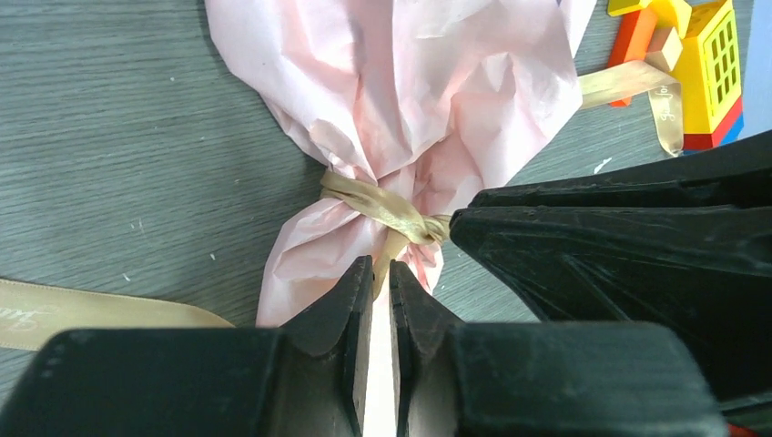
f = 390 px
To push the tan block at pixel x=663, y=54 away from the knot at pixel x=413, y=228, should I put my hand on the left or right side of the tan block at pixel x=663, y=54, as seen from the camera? Left.
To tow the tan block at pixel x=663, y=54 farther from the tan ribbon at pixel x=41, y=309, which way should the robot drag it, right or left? Right.
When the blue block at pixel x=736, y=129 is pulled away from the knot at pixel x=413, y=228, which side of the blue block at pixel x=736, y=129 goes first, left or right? Right.
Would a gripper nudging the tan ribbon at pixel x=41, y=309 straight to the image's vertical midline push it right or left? Right.
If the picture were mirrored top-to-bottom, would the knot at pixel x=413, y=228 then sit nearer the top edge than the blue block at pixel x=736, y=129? Yes.
